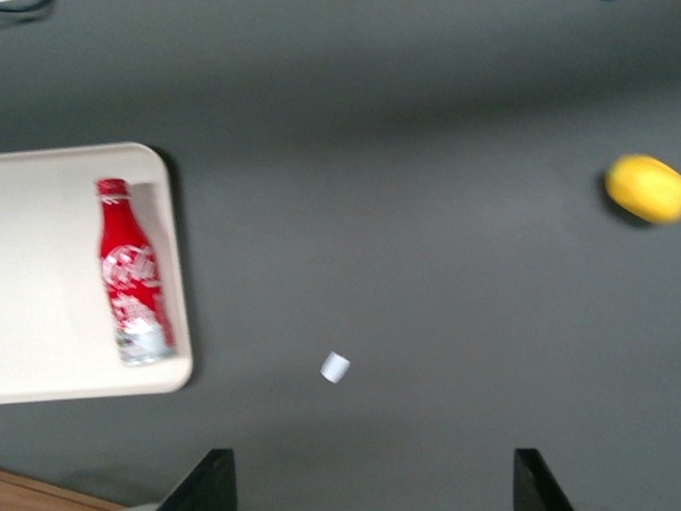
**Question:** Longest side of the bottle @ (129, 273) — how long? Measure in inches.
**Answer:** 7.7

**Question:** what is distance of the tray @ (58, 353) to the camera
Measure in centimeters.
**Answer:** 52.6

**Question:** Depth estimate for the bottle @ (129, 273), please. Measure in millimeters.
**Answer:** 481

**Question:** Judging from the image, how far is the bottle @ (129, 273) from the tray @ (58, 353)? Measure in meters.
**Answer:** 0.145

